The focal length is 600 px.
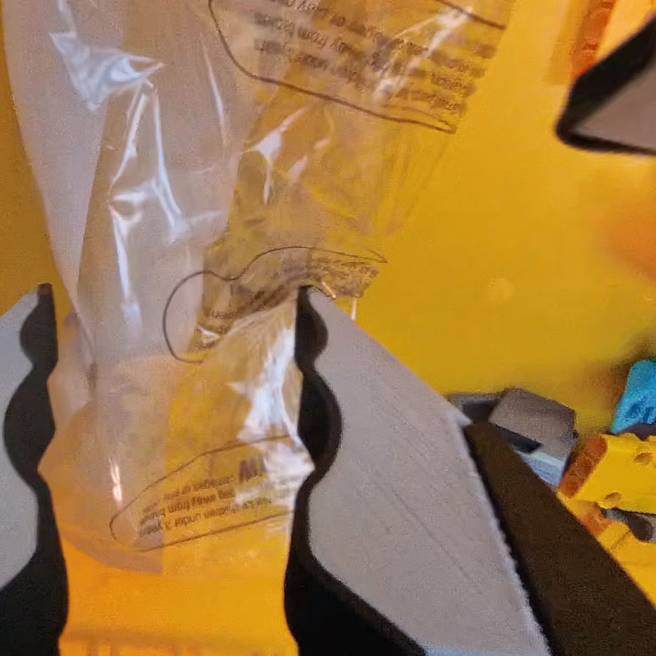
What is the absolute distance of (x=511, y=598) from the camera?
7.4 centimetres

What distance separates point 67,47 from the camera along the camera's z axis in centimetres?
9.8

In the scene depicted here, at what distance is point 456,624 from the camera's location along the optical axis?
69 millimetres

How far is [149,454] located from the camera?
0.133 meters

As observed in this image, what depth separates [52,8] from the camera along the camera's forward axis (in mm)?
96

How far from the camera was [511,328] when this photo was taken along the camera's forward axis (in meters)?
0.190

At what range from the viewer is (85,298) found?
0.114 metres
